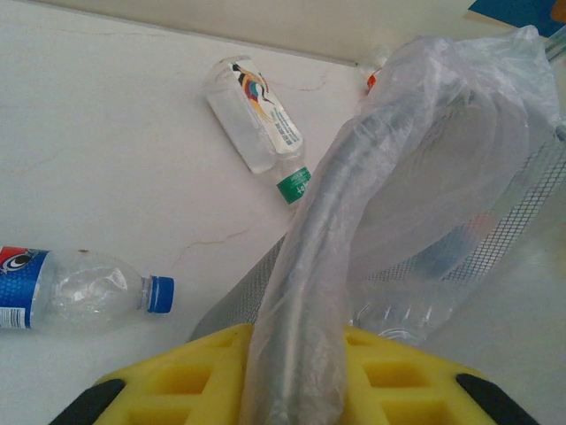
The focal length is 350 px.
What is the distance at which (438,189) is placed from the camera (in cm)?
17.9

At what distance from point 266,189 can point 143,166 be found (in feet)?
0.46

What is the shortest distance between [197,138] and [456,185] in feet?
0.99

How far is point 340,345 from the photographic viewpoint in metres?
0.07

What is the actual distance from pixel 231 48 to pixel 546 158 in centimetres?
42.0

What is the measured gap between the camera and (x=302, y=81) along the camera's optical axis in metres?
0.52

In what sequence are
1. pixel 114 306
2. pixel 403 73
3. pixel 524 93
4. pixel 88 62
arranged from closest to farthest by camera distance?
pixel 403 73 → pixel 524 93 → pixel 114 306 → pixel 88 62

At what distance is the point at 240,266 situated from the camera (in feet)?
1.20

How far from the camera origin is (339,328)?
0.07 m

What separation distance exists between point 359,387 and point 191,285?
0.978ft

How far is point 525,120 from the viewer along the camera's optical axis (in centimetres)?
14.7

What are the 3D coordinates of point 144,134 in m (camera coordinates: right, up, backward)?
(-0.151, 0.085, -0.377)

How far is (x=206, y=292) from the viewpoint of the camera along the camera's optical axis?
34.1 centimetres

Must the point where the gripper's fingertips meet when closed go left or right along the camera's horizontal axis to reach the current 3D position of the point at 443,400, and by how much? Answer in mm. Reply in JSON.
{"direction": "right", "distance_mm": 25}

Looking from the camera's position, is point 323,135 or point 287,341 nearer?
point 287,341

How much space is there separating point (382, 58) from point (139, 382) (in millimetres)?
683

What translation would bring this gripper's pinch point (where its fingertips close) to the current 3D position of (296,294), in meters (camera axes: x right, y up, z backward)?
(0.001, 0.018, 0.021)

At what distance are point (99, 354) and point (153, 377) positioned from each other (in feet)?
0.88

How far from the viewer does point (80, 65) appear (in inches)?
14.78

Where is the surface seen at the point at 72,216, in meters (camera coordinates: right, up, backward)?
(-0.192, -0.004, -0.315)

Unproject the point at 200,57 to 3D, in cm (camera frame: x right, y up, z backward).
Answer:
(-10.9, 20.2, -45.2)

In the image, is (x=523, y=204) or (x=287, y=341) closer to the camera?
(x=287, y=341)

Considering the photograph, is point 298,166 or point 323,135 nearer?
point 298,166

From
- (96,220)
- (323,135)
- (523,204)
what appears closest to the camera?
(523,204)

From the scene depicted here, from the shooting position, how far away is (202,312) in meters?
0.33

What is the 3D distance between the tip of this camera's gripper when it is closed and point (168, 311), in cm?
22.9

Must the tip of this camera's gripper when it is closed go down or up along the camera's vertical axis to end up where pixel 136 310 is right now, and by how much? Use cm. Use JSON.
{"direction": "down", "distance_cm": 5.2}
